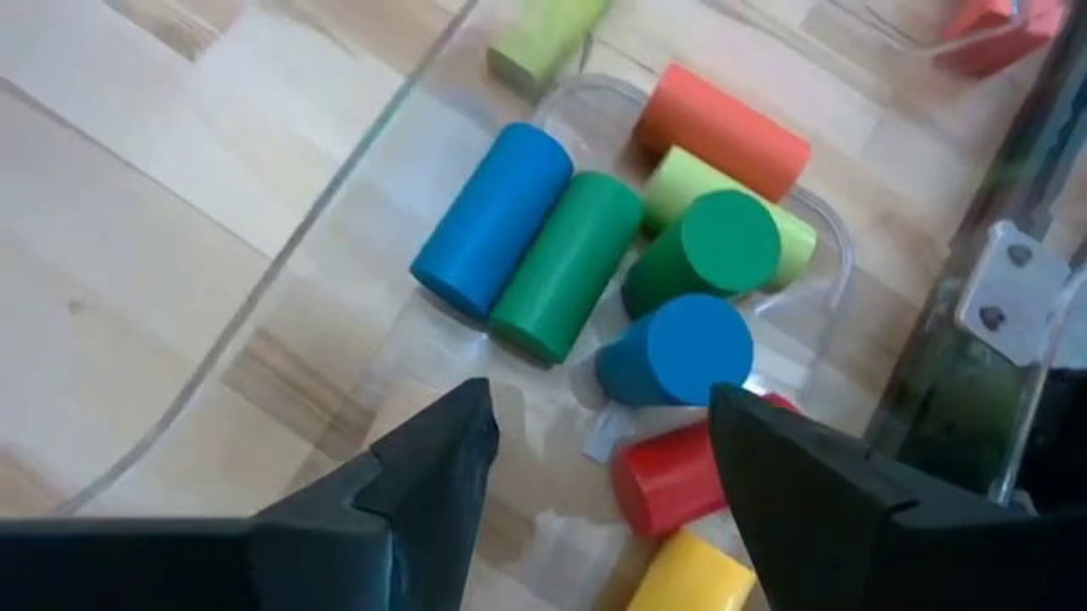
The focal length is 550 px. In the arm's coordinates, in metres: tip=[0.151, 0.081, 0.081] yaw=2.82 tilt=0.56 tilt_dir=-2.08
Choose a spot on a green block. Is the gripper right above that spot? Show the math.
Green block: pixel (685, 177)
Where the gripper would land: (553, 406)
Offset right in the image ≈ 0.043 m
Offset up in the image ≈ 0.077 m
Image right, in the arm's axes = (cos(yaw), sin(yaw)) = (cos(2.82), sin(2.82)) = (-0.949, 0.316)
Image up, in the arm's axes = (-sin(yaw), cos(yaw)) = (-0.316, -0.949)
Move = offset right × image right + offset up × image up = 0.043 × (-0.949, 0.316) + 0.077 × (-0.316, -0.949) = (-0.065, -0.059) m
Target = tip + move = (0.151, 0.081) + (-0.065, -0.059) = (0.086, 0.022) m
Length of the move = √((-0.065)² + (-0.059)²) = 0.088 m
Lined up (within 0.02 m)? 0.088 ≥ 0.02, so no
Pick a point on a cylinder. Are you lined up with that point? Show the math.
Cylinder: pixel (488, 226)
Where the gripper would land: (553, 406)
Offset right in the image ≈ -0.025 m
Offset up in the image ≈ 0.058 m
Image right, in the arm's axes = (cos(yaw), sin(yaw)) = (cos(2.82), sin(2.82)) = (-0.949, 0.316)
Image up, in the arm's axes = (-sin(yaw), cos(yaw)) = (-0.316, -0.949)
Move = offset right × image right + offset up × image up = -0.025 × (-0.949, 0.316) + 0.058 × (-0.316, -0.949) = (0.005, -0.063) m
Target = tip + move = (0.151, 0.081) + (0.005, -0.063) = (0.156, 0.018) m
Length of the move = √(0.005² + (-0.063)²) = 0.063 m
Lined up (within 0.02 m)? 0.063 ≥ 0.02, so no
